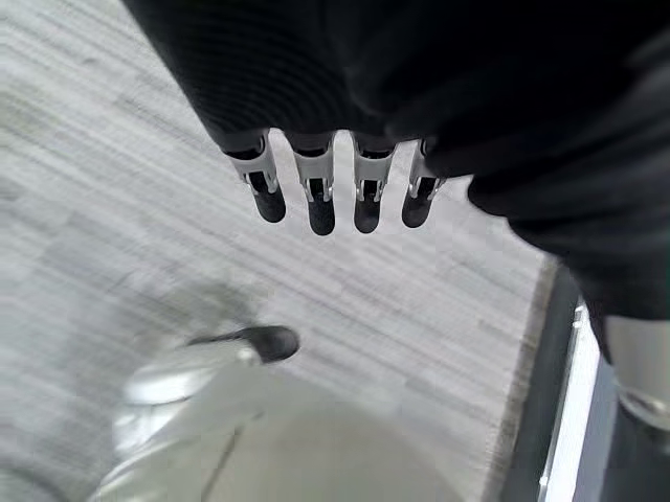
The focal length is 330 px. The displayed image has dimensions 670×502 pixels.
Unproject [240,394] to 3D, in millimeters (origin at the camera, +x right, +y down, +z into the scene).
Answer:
(-84, 103, 269)

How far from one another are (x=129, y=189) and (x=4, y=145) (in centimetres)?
18.3

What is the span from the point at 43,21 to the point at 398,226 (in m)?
0.687

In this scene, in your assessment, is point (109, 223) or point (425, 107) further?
point (109, 223)

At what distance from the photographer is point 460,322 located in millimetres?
618

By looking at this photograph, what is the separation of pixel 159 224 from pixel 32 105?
0.264m

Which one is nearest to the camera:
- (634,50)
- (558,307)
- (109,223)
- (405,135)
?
(634,50)

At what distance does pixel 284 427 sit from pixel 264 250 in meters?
0.365

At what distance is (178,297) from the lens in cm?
51.0

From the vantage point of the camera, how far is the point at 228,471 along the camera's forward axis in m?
0.184

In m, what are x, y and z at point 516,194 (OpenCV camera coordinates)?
(0.036, -0.016, 0.068)

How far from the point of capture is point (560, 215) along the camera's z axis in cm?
6.5

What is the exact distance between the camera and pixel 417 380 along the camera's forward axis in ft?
1.905

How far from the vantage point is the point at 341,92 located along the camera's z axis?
0.071 metres

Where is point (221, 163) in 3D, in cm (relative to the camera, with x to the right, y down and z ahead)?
(-20.5, -18.1, 55.8)

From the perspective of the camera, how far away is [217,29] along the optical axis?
0.060 meters

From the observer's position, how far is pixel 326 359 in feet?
1.801

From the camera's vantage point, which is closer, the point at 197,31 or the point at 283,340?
the point at 197,31

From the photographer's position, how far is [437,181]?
14.1 centimetres

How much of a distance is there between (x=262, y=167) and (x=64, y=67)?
2.094 feet

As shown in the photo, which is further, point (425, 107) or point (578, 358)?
point (578, 358)

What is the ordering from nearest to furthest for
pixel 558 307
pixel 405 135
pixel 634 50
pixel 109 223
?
pixel 634 50 → pixel 405 135 → pixel 109 223 → pixel 558 307

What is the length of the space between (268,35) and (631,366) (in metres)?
0.105
